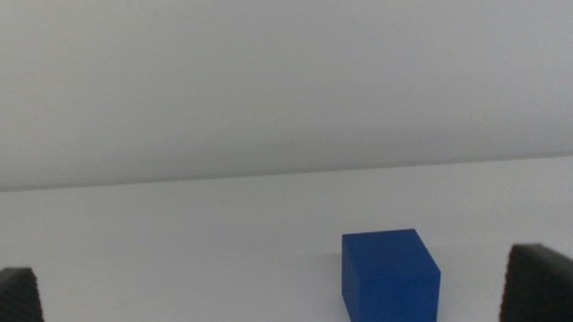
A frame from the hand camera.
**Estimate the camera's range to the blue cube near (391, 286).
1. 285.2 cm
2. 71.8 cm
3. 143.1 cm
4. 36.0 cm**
4

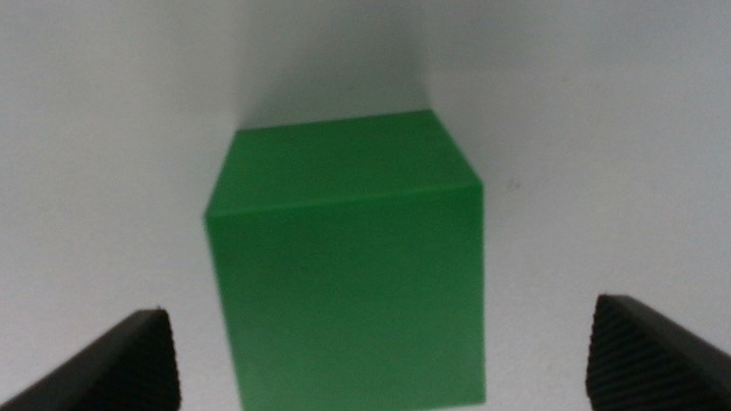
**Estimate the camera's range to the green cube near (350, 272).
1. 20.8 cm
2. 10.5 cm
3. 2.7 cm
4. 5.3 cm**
2

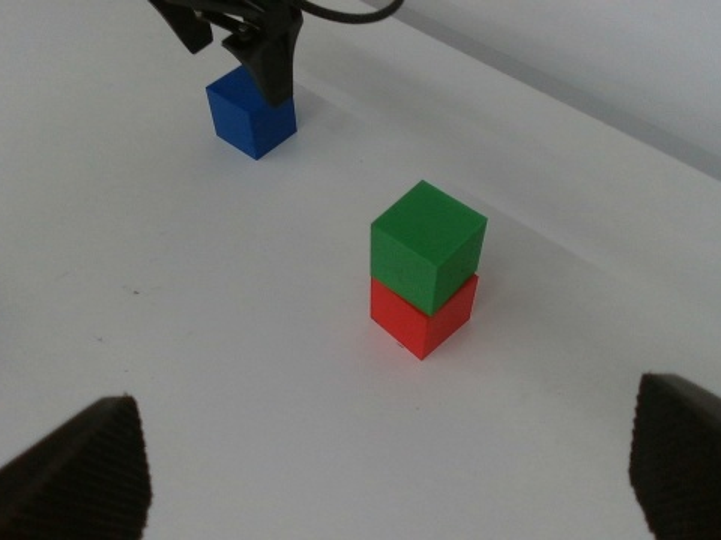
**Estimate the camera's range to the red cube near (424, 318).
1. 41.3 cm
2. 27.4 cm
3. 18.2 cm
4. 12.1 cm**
1

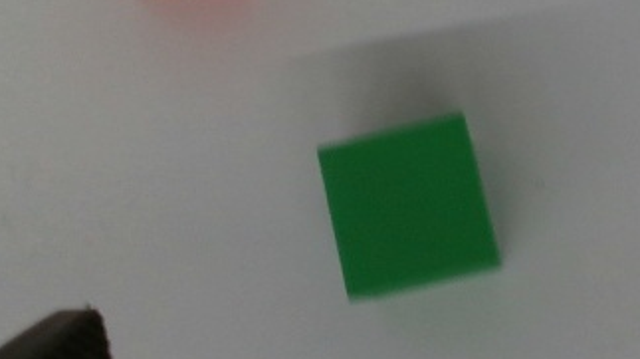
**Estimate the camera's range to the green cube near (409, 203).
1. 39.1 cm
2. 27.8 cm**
2

